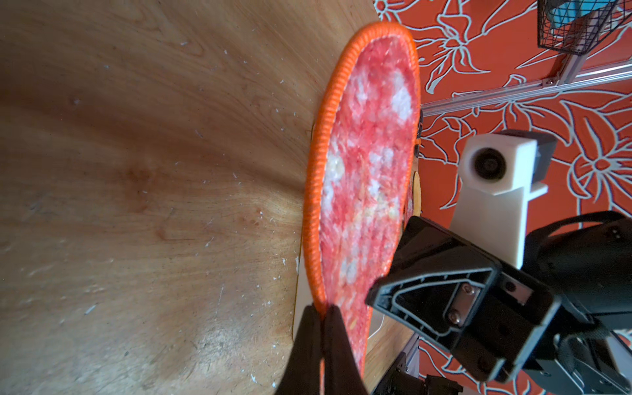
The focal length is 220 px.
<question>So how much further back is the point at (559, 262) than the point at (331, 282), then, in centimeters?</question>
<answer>8.6 cm.</answer>
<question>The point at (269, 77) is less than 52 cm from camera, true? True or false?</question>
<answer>True.</answer>
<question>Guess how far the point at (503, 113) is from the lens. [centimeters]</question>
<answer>73.1 cm.</answer>
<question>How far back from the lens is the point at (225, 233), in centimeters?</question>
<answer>17.7 cm.</answer>
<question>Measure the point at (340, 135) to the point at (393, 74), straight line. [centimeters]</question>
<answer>4.1 cm.</answer>
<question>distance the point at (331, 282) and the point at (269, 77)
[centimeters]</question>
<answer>19.8 cm.</answer>
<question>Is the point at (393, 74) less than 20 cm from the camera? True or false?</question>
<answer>True.</answer>
